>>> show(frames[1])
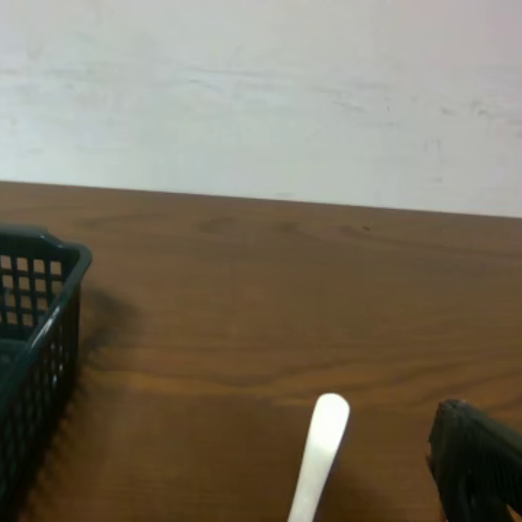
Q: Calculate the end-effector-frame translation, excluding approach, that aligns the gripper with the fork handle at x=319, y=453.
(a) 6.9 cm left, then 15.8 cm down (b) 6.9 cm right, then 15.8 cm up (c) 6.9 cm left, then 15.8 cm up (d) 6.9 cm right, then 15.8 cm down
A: d
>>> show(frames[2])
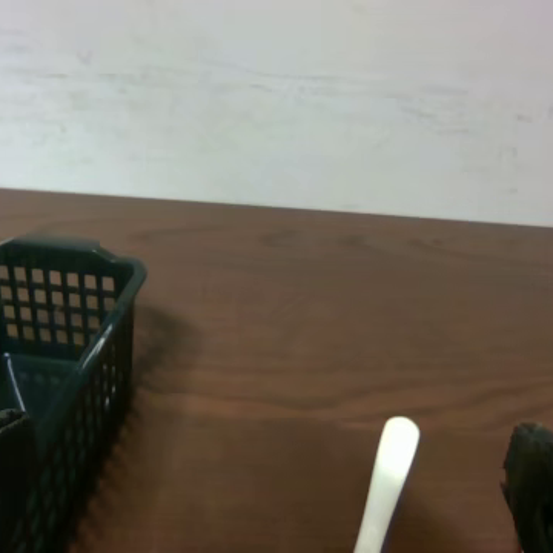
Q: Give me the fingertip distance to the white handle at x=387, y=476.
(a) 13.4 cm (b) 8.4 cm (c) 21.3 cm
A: c
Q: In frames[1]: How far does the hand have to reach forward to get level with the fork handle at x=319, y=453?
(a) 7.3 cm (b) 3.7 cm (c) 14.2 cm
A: c
